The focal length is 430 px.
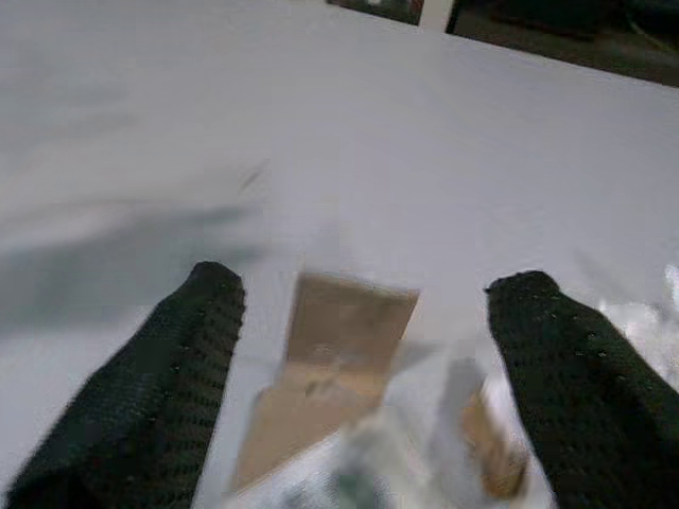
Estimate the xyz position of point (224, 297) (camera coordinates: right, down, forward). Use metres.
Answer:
(-0.023, 0.010, 0.087)

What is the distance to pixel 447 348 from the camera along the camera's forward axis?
22.7 centimetres

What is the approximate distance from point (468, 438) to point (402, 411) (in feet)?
0.101

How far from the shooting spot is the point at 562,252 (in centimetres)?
29.1

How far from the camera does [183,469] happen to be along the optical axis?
6.6 cm

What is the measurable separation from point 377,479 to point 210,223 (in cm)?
17.8

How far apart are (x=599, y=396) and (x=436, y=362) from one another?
160 mm

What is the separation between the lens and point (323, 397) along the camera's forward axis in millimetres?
200

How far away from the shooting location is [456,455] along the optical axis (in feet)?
0.615

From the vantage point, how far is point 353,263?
263 millimetres

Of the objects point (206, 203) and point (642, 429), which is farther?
point (206, 203)

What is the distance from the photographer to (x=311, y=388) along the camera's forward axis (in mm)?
202

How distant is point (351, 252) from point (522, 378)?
0.186m

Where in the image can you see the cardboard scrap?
(346,323)

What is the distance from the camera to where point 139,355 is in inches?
2.55

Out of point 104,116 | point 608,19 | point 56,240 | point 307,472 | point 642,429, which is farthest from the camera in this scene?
point 608,19

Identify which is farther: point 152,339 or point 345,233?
point 345,233

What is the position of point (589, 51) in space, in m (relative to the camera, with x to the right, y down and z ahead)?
(0.494, -0.391, 0.846)
